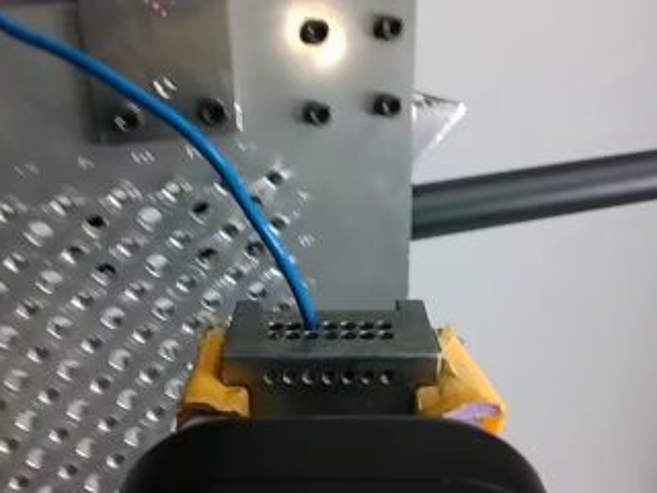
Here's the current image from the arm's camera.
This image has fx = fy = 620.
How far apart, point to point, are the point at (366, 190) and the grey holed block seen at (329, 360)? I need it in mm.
Roughly 157 millimeters

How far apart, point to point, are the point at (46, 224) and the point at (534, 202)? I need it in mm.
Roughly 239 millimeters

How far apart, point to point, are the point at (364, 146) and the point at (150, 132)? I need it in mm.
Roughly 87 millimeters

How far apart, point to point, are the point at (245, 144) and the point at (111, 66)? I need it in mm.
Roughly 55 millimeters

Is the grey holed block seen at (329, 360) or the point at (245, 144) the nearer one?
The grey holed block seen at (329, 360)

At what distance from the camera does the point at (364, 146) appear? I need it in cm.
Roughly 26.0 centimeters

